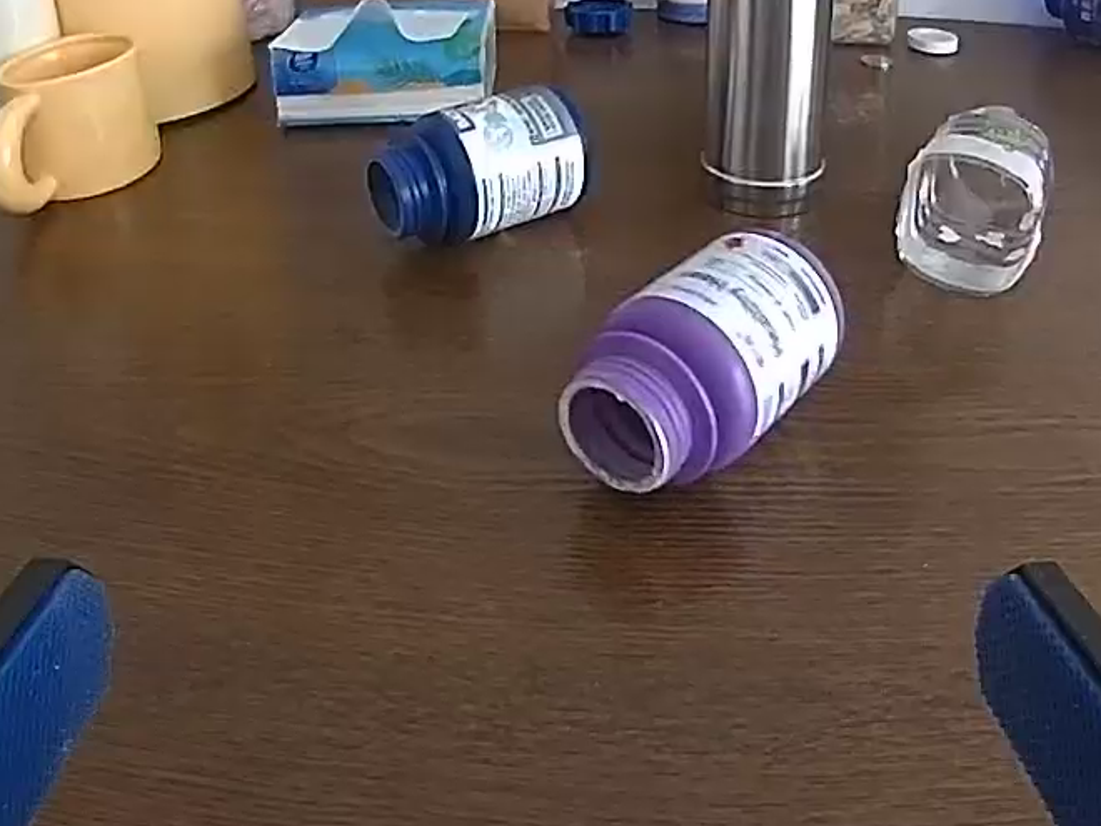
Please tell me how long the purple bottle located at (703, 361) is. In m, please.
Around 0.108 m
Can u tell how long the blue bottle located at (482, 164) is
In m, please.
Around 0.103 m
What does the blue bottle located at (482, 164) measure across, in m?
Around 0.060 m
Give an estimate of the distance between the steel tumbler located at (769, 55) and the yellow mug located at (69, 122). In m, please.
Around 0.378 m
How far does the yellow mug lie from the point of view of this shot, in m?
Around 0.531 m
From this photo, how wide is the purple bottle located at (703, 361), in m?
Around 0.064 m
